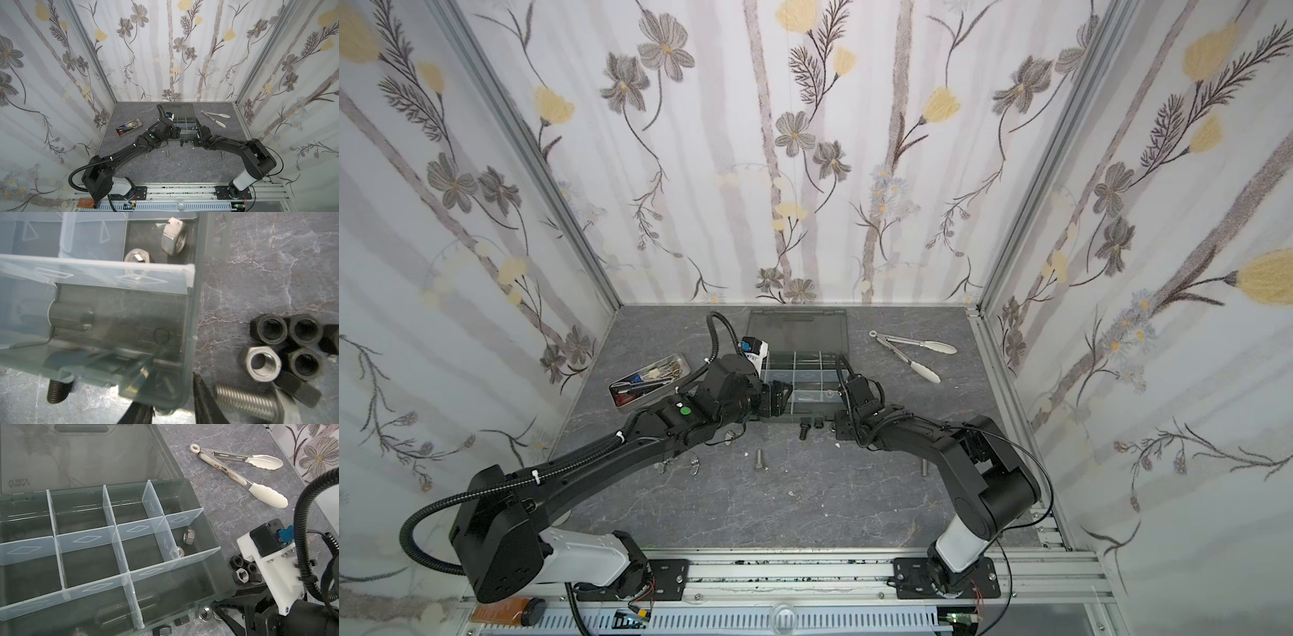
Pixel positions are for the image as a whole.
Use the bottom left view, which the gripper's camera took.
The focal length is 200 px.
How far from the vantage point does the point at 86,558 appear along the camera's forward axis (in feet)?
0.93

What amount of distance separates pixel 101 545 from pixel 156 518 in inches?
3.64

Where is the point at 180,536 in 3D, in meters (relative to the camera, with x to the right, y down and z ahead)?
(0.018, 0.012, 0.349)

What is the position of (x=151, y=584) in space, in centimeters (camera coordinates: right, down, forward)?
(-2.7, 7.8, 29.8)

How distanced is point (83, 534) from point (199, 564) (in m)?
0.19

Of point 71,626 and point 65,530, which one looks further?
point 65,530

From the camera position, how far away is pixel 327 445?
0.58 meters

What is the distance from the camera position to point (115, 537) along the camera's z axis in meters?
0.27

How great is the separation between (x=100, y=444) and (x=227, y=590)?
0.34 meters

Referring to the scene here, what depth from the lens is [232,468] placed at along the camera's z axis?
0.49 m

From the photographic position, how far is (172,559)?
0.29 m

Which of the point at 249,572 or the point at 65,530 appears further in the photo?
the point at 249,572

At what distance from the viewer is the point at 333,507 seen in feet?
1.92

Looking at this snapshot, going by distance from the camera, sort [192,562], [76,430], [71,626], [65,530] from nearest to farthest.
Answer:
[71,626] → [65,530] → [192,562] → [76,430]

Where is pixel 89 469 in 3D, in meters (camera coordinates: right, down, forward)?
(-0.142, -0.101, 0.352)

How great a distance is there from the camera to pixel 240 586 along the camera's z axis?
35.0 cm

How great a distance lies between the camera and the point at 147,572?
268mm

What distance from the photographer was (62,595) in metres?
0.22

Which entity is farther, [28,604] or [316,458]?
[316,458]

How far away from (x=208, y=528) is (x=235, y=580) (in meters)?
0.10

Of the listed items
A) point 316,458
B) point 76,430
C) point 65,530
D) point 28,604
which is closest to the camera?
point 28,604

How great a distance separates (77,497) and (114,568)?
0.368 ft

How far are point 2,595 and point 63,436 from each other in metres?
0.27
